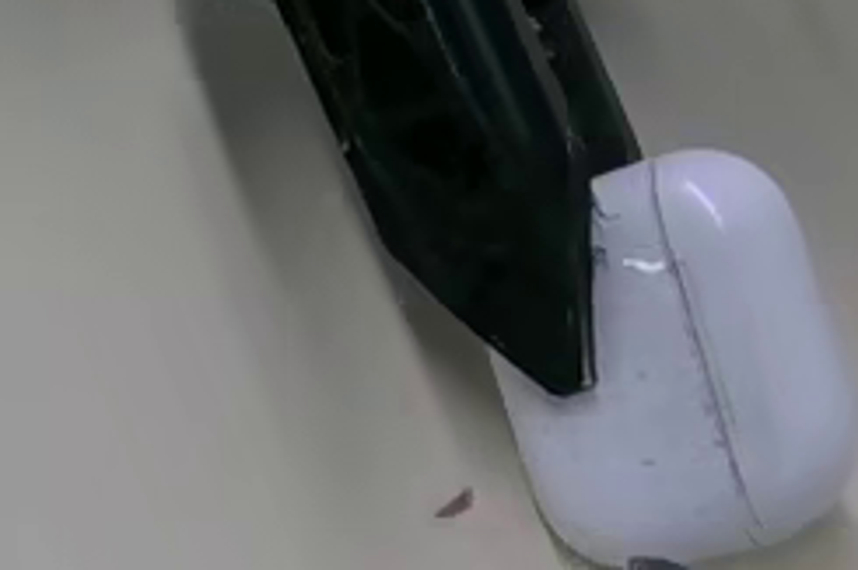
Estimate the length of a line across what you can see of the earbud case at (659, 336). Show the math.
Physical size ≈ 5.2 cm
Endpoints: (606, 176), (732, 554)
Apparent size = √((732 − 606)² + (554 − 176)²) = 398 px
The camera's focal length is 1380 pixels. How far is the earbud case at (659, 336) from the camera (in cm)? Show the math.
Depth = focal length × physical size ÷ apparent size = 1380 × 5.2 ÷ 398 = 18.0 cm
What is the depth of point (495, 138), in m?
0.166
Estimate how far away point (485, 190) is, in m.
0.169
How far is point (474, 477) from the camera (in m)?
0.195
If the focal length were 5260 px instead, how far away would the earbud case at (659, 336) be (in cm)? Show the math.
Depth = focal length × physical size ÷ apparent size = 5260 × 5.2 ÷ 398 = 68.7 cm
